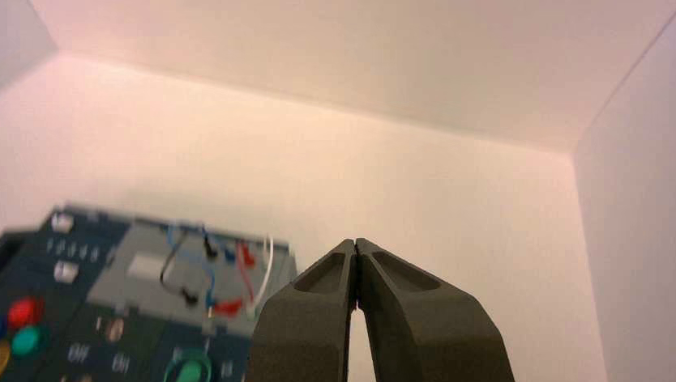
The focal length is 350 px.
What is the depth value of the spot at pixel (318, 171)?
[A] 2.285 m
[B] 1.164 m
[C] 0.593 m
[C]
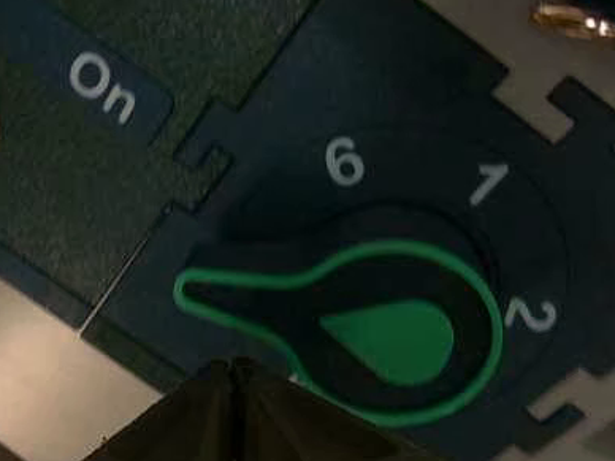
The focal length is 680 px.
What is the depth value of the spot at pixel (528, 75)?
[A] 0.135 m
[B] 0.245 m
[A]
